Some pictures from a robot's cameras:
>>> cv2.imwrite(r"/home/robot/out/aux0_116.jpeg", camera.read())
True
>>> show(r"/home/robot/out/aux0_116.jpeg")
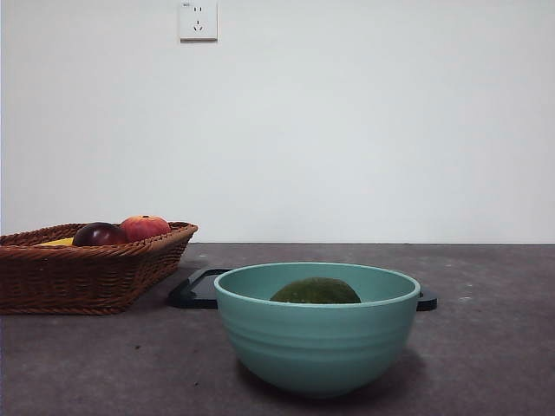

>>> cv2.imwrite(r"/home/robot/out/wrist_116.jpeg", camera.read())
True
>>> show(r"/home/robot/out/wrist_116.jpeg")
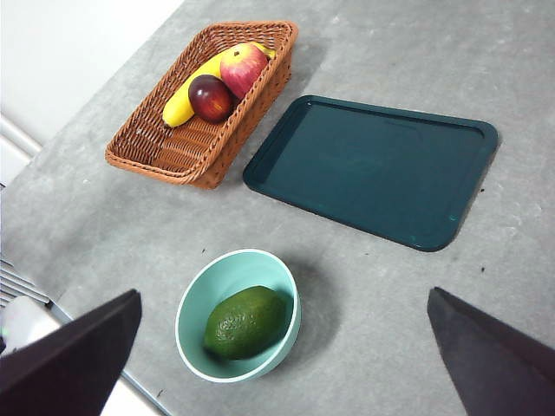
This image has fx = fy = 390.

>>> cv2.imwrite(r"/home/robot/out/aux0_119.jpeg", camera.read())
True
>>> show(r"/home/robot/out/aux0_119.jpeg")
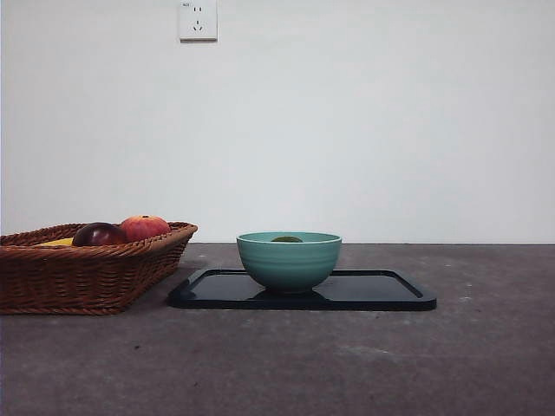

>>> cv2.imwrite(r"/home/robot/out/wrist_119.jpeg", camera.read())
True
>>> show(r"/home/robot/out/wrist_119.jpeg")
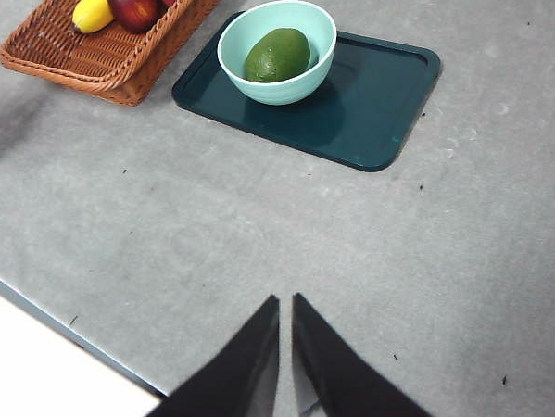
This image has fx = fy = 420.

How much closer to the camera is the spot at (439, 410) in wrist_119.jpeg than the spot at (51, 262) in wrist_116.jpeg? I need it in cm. 27.1 cm.
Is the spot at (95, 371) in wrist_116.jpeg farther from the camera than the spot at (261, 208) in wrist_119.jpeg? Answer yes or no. No.
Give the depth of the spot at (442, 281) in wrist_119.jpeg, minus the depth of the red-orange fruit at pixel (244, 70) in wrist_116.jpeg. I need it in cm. -19.8 cm.
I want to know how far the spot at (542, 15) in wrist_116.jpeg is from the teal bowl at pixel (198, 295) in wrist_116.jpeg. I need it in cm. 52.7 cm.
